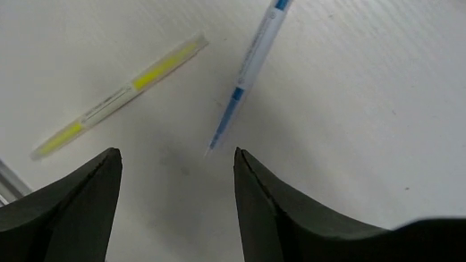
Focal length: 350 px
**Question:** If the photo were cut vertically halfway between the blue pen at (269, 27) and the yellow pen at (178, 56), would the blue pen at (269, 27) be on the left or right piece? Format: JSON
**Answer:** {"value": "right"}

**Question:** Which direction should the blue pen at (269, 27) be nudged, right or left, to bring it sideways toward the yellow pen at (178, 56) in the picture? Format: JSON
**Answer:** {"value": "left"}

